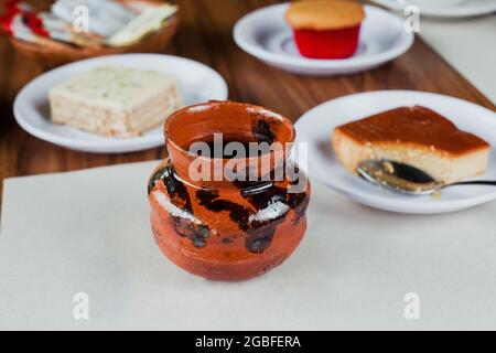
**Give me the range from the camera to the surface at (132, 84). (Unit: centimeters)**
82.7

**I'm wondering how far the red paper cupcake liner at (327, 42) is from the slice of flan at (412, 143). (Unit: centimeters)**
21.5

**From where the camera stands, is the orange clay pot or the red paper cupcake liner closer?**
orange clay pot

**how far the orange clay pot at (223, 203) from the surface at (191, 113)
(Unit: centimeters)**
6.5

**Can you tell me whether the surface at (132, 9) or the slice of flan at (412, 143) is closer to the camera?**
slice of flan at (412, 143)

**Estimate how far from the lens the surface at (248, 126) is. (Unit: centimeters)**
65.4

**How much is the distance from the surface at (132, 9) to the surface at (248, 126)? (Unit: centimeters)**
38.8

